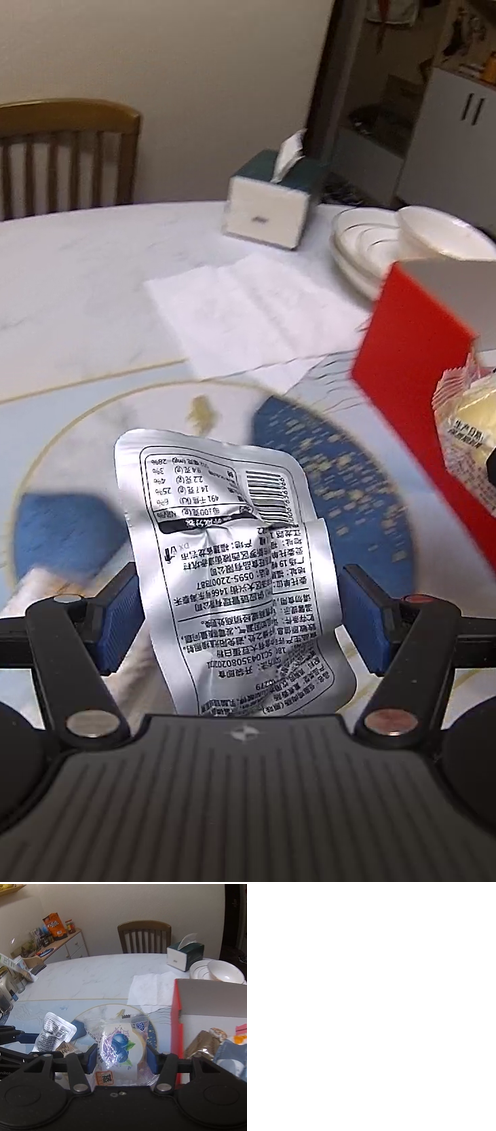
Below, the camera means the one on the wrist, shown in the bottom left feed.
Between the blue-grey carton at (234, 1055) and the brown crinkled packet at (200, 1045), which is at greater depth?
the brown crinkled packet

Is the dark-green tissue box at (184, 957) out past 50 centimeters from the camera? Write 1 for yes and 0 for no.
0

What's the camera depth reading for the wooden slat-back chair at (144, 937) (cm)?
approx. 110.9 centimeters

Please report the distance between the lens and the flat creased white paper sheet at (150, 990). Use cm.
approx. 41.4 centimeters

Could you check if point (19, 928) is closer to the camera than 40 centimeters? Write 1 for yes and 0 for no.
0

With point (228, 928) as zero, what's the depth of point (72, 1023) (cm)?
approx. -148.8 centimeters

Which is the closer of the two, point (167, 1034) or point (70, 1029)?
point (70, 1029)

